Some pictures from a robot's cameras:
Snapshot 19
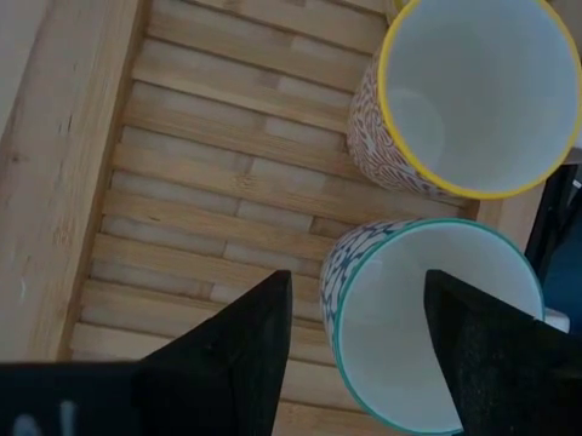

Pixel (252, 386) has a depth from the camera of 0.068 m.
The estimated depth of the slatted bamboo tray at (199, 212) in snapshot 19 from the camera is 0.247 m.
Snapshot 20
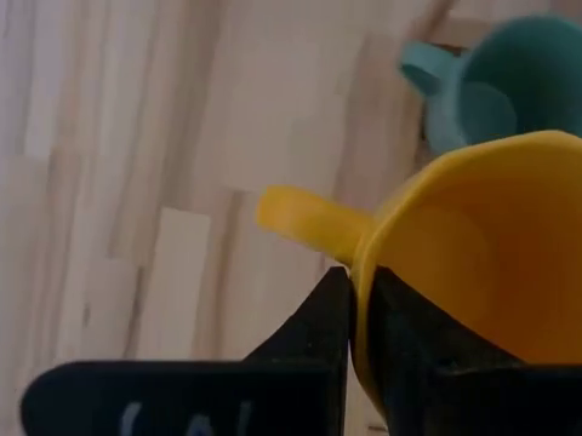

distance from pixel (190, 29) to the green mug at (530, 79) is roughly 0.252 m
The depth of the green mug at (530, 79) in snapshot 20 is 0.245 m.
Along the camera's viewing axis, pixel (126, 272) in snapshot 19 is 0.246 m out.
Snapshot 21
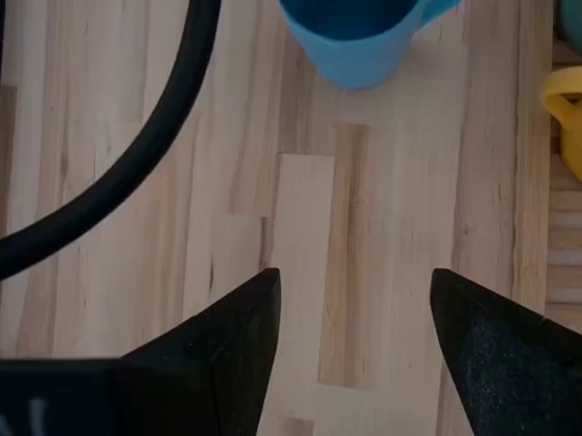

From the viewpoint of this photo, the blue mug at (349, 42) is 0.203 m away.
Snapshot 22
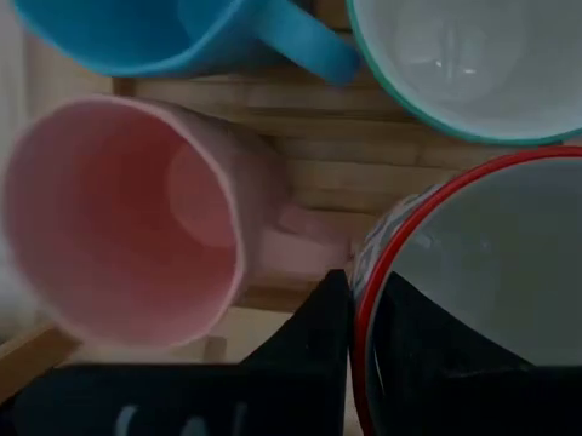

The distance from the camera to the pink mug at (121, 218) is 0.182 m.
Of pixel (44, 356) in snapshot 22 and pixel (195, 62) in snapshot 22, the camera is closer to pixel (195, 62) in snapshot 22.
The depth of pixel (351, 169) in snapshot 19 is 0.252 m.
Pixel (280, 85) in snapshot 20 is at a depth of 0.310 m.
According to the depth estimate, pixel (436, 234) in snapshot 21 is 0.283 m from the camera.
